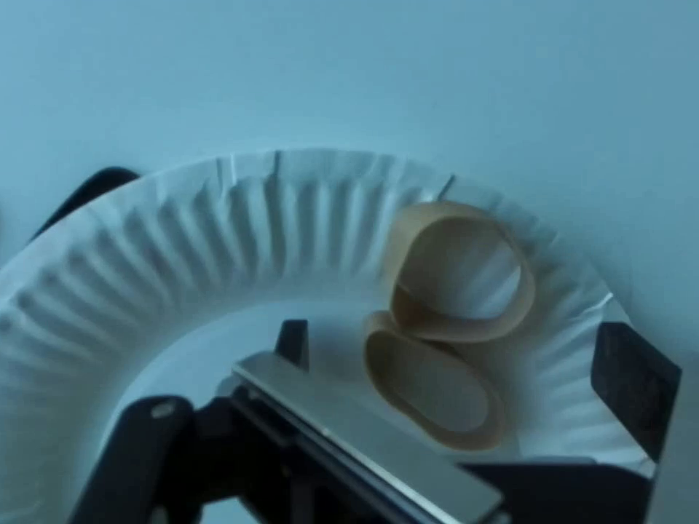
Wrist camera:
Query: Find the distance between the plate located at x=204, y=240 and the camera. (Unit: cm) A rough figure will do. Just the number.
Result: 15
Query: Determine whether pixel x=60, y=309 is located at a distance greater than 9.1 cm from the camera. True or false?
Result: true
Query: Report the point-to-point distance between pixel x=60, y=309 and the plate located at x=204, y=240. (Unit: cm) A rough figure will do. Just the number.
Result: 4
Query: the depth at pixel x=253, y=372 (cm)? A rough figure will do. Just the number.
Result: 11
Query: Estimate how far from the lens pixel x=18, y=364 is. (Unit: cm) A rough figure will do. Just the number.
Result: 15
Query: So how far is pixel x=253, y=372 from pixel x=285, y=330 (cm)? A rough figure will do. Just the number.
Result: 3
